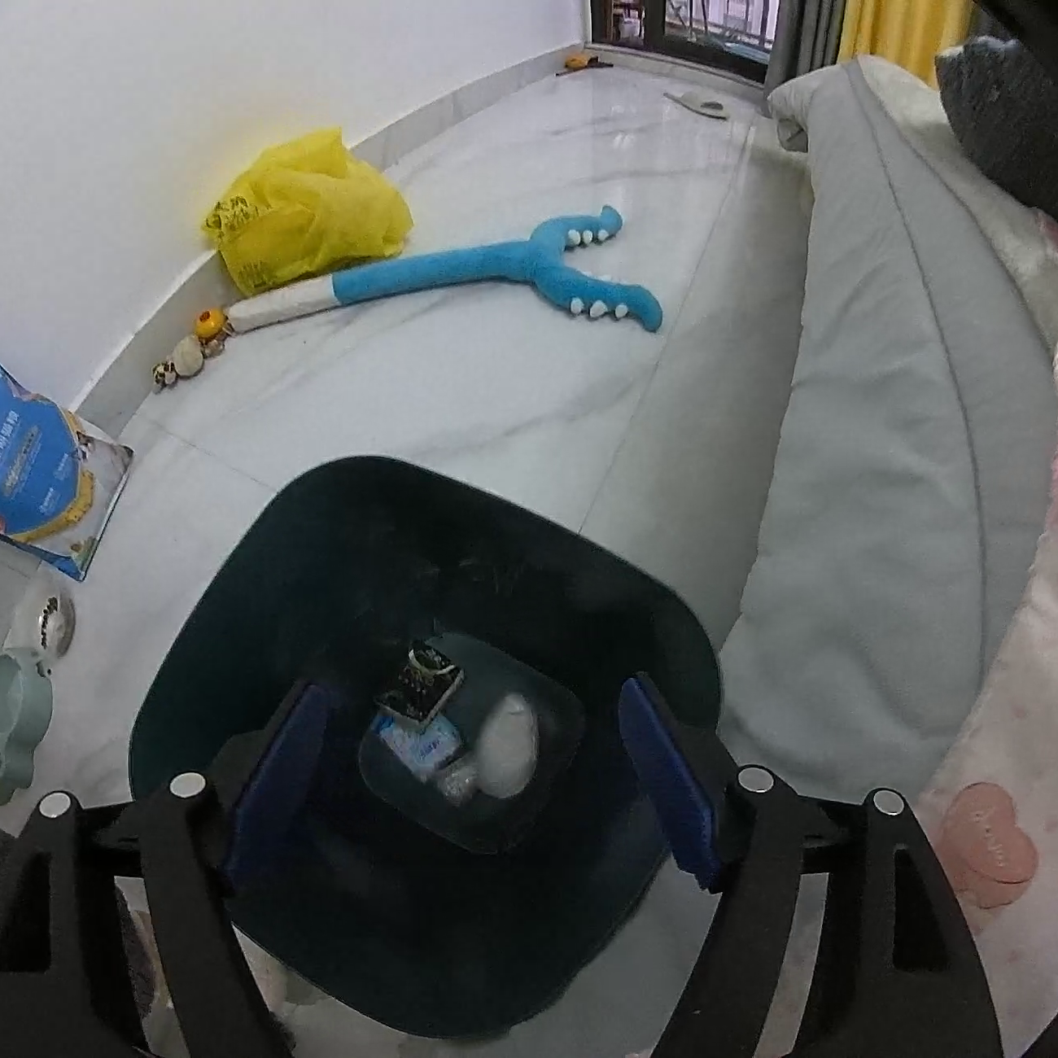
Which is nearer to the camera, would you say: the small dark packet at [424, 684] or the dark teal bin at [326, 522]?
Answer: the dark teal bin
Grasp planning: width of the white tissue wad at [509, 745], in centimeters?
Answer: around 5.4 cm
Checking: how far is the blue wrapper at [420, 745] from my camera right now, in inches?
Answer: around 16.4 in
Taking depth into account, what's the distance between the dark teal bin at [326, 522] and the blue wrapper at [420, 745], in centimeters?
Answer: around 25.2 cm
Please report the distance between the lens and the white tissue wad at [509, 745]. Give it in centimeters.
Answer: around 40.7 cm
